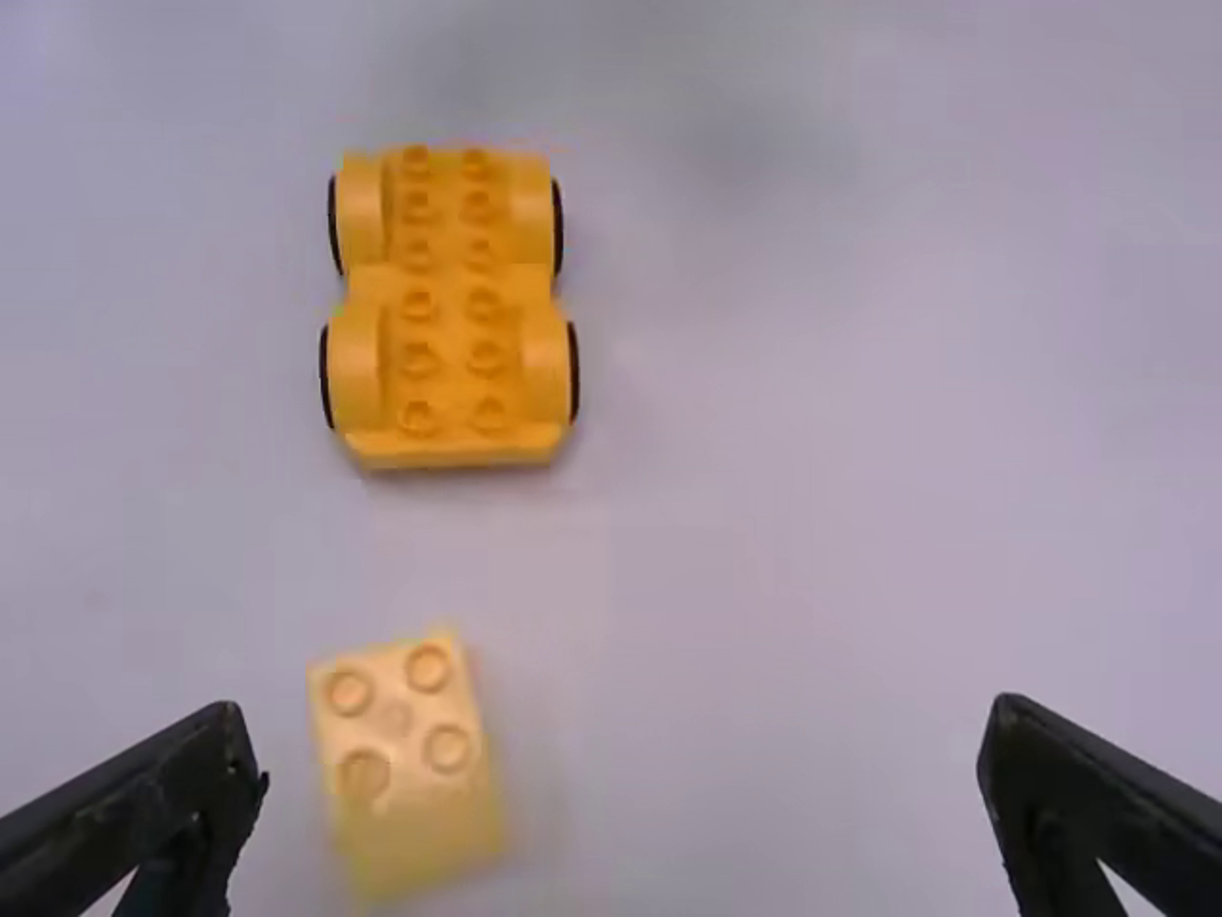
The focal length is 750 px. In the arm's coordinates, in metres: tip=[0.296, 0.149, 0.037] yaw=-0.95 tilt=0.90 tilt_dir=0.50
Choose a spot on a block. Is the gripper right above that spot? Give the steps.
Block: at (409, 782)
Going straight down, the gripper lands at: (569, 775)
Gap right in the picture ≈ -0.033 m
Gap up in the picture ≈ -0.003 m
Picture right, in the arm's axes = (cos(yaw), sin(yaw)) = (cos(-0.95), sin(-0.95)) = (0.582, -0.813)
Picture up, in the arm's axes = (-sin(yaw), cos(yaw)) = (0.813, 0.582)
Move = gap right · picture right + gap up · picture up = -0.033 · (0.582, -0.813) + (-0.003) · (0.813, 0.582) = (-0.022, 0.025) m
New position = tip + move = (0.296, 0.149) + (-0.022, 0.025) = (0.274, 0.174) m
Length of the move = √((-0.022)² + 0.025²) = 0.033 m
Lined up (within 0.02 m)? 0.033 ≥ 0.02, so no
